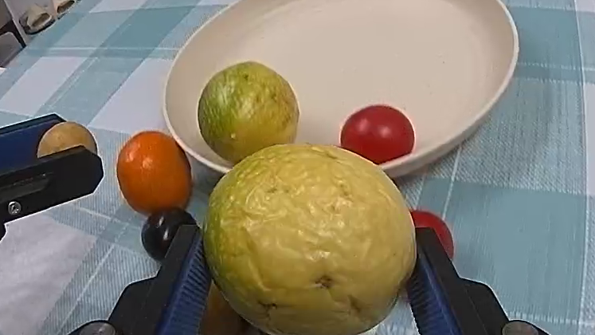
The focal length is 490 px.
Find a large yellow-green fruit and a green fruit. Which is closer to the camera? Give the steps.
Large yellow-green fruit: pixel (310, 254), depth ≈ 9.3 cm
Green fruit: pixel (248, 112), depth ≈ 20.8 cm
Depths: 9.3 < 20.8
Closer: large yellow-green fruit
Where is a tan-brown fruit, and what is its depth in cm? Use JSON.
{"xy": [65, 140], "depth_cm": 17.5}
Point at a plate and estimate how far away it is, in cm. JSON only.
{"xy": [364, 17], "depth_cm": 31.9}
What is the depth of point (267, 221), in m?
0.096
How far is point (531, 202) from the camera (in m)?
0.191
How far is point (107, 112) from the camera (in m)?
0.322
